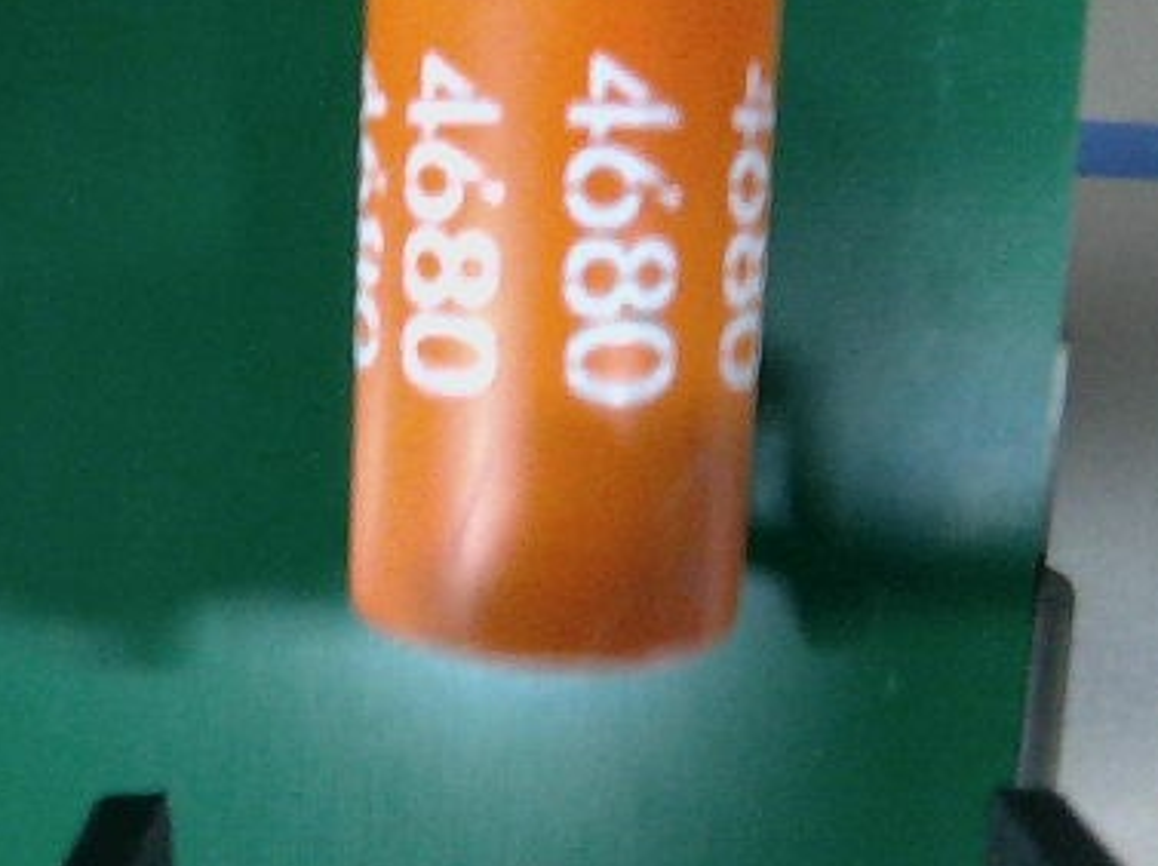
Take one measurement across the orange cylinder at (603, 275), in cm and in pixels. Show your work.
True size: about 4.4 cm
Edges: (358, 265), (763, 283)
Size in the image = sqrt((763 - 358)^2 + (283 - 265)^2) = 405 px
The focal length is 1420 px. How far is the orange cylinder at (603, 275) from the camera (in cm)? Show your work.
Depth = focal length * true size / size in the image = 1420 * 4.4 / 405 = 15.4 cm
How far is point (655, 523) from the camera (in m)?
0.15
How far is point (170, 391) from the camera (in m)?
0.18
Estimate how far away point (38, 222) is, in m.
0.18
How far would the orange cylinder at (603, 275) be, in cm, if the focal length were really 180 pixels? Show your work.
Depth = focal length * true size / size in the image = 180 * 4.4 / 405 = 2.0 cm
